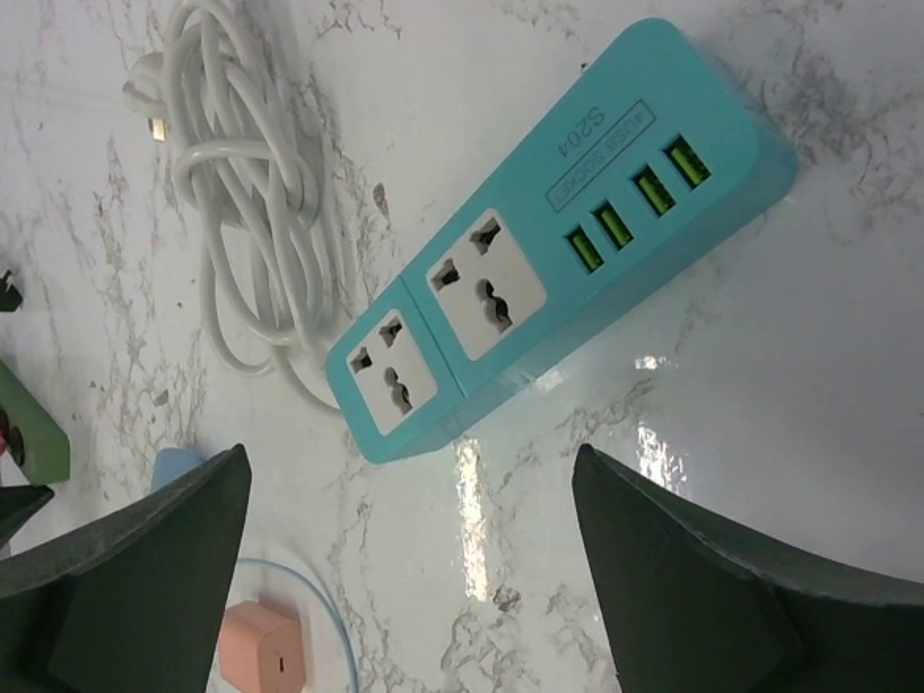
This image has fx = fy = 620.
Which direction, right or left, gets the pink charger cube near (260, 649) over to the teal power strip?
right

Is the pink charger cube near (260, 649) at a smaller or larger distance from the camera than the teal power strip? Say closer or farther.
farther

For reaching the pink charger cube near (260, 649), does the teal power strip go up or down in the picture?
down

